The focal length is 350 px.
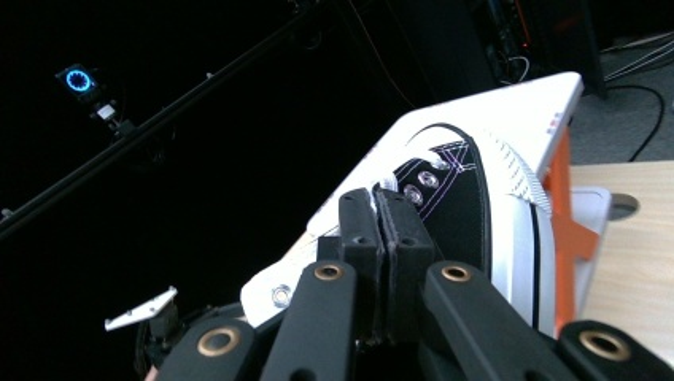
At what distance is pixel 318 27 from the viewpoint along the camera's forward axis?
143.5 centimetres

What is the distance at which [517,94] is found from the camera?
382 mm

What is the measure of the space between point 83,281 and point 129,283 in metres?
0.117

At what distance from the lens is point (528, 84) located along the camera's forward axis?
387 mm

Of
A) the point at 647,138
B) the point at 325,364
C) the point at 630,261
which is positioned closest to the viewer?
the point at 325,364

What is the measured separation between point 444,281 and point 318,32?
4.996 feet

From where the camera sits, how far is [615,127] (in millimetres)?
1422

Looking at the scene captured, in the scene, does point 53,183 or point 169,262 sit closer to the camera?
point 53,183

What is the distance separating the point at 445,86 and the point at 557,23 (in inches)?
21.82

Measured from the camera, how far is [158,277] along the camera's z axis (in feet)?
3.610

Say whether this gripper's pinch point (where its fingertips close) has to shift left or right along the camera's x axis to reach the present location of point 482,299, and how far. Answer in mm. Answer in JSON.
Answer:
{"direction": "right", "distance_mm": 19}

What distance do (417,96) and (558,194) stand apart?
135.0cm

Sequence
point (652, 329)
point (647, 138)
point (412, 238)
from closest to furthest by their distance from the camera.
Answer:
point (412, 238), point (652, 329), point (647, 138)

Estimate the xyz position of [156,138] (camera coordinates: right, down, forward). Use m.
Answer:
(-0.564, -0.162, 1.079)

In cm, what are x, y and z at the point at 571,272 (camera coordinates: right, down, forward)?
(21.7, 7.6, 31.6)

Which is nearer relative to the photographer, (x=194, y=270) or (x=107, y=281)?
(x=107, y=281)

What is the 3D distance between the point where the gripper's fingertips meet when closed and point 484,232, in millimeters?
40

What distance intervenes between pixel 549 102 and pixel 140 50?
3.774 ft

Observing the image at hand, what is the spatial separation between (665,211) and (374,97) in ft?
4.348

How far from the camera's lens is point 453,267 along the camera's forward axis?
75mm

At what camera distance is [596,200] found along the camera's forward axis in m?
0.410

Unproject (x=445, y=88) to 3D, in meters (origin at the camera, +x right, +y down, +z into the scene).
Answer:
(0.483, -0.452, 1.522)

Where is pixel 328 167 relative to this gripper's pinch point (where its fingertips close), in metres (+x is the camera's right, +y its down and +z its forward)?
(-0.044, -0.106, 1.390)

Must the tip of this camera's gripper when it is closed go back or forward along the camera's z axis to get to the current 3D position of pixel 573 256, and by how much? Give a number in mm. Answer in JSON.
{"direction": "forward", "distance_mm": 210}

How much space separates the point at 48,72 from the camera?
0.945m

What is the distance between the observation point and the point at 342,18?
55.46 inches
